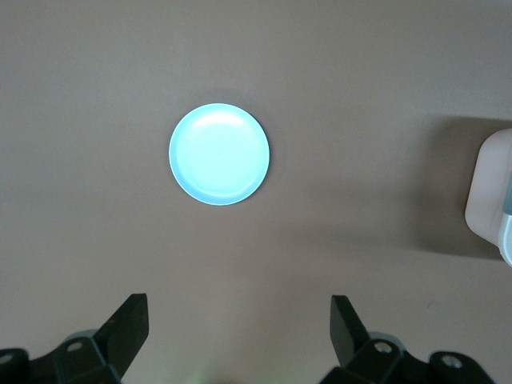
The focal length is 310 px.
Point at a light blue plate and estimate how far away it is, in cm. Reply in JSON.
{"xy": [219, 154], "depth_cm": 57.9}
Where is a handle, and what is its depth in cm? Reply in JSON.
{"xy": [490, 200], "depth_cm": 49.2}
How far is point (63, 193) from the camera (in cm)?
61.4
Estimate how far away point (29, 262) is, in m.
0.65
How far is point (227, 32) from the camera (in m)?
0.54
